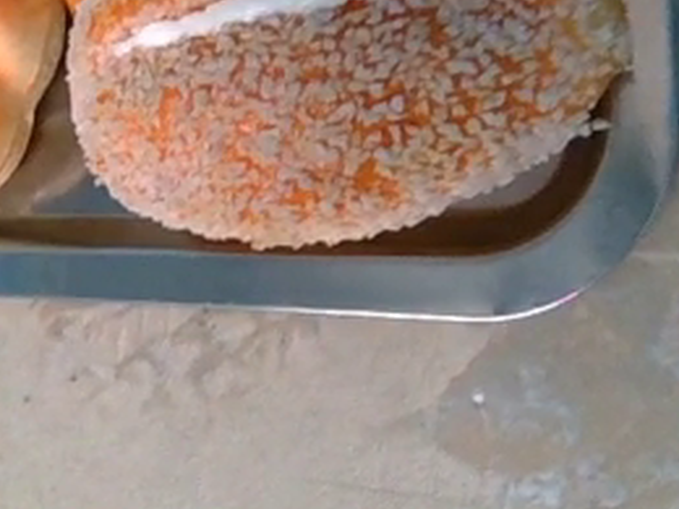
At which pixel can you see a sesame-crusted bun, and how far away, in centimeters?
[348, 66], 16.0 centimeters

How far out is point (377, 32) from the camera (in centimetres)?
16.0

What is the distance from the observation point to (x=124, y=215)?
0.793ft

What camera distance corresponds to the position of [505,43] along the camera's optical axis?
0.162 metres

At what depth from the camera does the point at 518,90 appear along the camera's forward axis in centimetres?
16.4

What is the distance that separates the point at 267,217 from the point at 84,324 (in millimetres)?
89

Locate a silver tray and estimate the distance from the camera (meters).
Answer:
[191, 267], 0.222 meters

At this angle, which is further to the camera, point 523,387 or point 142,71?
point 523,387

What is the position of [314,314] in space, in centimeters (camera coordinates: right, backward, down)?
(-0.5, -21.1, 1.2)

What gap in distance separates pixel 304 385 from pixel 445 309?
0.040 m

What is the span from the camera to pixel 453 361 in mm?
209

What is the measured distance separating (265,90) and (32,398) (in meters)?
0.125

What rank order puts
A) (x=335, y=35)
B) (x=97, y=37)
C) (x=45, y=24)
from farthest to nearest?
(x=45, y=24) > (x=97, y=37) > (x=335, y=35)

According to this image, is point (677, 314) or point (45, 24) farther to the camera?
point (45, 24)

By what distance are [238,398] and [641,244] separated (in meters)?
0.091

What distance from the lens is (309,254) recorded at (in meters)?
0.212

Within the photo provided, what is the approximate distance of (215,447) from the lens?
23.1 centimetres

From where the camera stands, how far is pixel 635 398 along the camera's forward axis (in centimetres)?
19.5

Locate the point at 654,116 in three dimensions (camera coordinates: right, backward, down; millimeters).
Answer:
(55, -184, -25)
